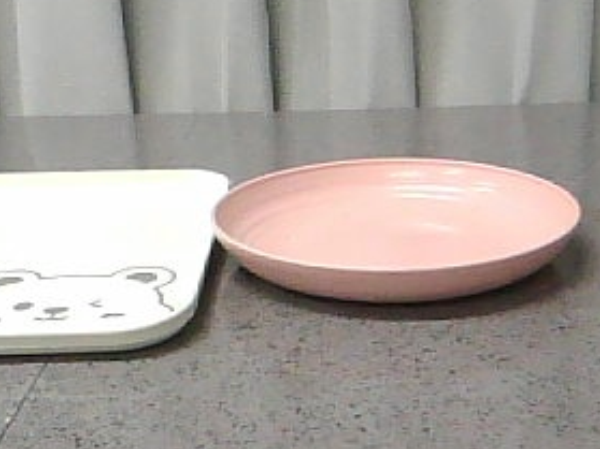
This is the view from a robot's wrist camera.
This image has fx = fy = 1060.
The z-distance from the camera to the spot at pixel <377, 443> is 38.8 centimeters.
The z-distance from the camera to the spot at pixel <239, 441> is 39.4 centimeters.
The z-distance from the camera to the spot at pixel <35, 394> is 43.7 centimeters.
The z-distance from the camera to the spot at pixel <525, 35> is 94.2 centimeters.
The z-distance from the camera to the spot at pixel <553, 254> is 51.7 centimeters.
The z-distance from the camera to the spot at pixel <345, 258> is 56.4 centimeters.
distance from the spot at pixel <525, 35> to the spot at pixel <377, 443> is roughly 62.9 centimeters
